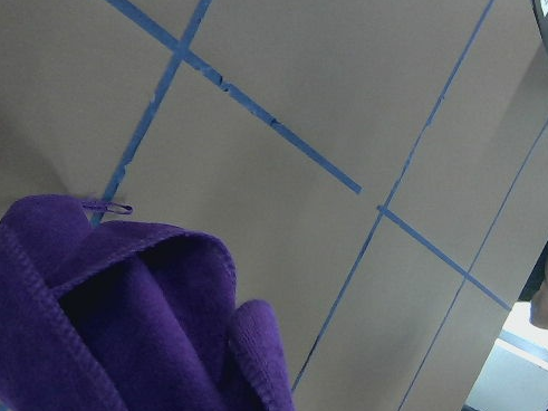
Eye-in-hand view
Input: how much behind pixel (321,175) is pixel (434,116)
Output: approx. 13.3 cm
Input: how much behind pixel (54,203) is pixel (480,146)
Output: approx. 55.8 cm
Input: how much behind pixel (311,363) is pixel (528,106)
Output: approx. 23.6 cm
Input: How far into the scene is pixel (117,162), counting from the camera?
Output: approx. 41.2 cm
